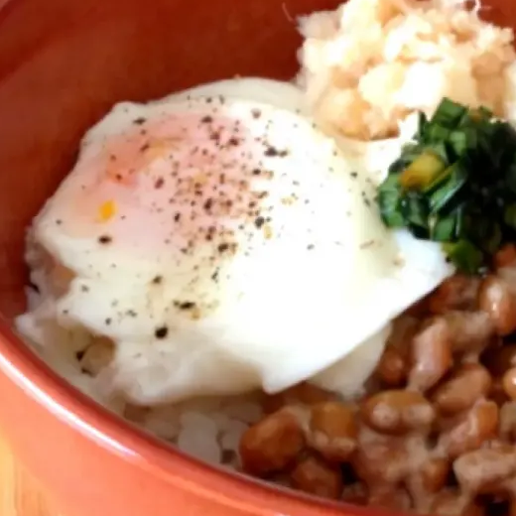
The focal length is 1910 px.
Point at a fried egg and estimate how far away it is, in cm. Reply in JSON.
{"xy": [225, 247], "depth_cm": 34.7}
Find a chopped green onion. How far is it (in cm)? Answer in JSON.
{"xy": [466, 187], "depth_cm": 33.4}
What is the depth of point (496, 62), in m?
0.367
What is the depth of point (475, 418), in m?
0.315
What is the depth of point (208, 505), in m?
0.260
